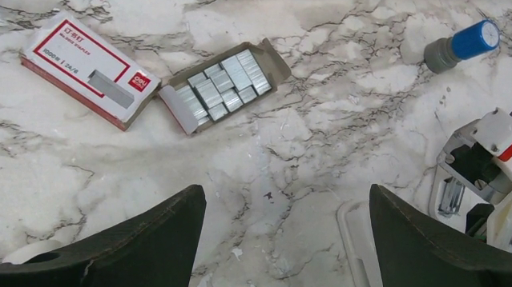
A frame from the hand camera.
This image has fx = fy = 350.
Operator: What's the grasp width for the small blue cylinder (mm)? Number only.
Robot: 24
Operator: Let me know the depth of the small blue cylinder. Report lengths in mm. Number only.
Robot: 299
